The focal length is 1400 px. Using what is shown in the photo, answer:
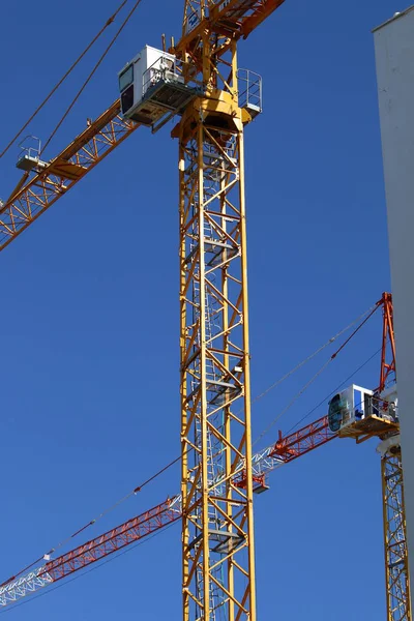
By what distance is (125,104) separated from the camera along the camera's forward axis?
45.8 meters

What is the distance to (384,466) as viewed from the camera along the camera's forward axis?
78.4 meters

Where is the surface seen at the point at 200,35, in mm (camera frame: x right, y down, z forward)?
(-221, -9027, 46031)

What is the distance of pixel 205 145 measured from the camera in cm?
4528

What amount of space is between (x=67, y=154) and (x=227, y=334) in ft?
68.1

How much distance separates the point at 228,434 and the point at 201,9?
1425cm

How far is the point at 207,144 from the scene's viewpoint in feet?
148

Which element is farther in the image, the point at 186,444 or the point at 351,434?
the point at 351,434

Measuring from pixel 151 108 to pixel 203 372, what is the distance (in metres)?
9.38

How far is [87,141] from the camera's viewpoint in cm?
5956

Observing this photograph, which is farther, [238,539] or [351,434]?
[351,434]

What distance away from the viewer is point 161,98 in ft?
146

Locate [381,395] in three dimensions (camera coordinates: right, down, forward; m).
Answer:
(9.24, 4.52, 74.25)

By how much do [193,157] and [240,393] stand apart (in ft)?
26.9

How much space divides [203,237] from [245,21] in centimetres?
786

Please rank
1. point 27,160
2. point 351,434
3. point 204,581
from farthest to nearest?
point 351,434, point 27,160, point 204,581

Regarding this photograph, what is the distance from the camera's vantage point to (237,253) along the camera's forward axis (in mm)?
44094

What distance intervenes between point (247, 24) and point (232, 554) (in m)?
17.5

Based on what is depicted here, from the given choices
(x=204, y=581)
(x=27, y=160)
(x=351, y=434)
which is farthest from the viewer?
(x=351, y=434)

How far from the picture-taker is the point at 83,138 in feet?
195

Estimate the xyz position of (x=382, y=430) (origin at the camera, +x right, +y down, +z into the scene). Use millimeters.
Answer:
(9320, 6351, 74438)

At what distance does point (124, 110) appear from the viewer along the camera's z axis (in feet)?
150

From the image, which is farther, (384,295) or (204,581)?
(384,295)
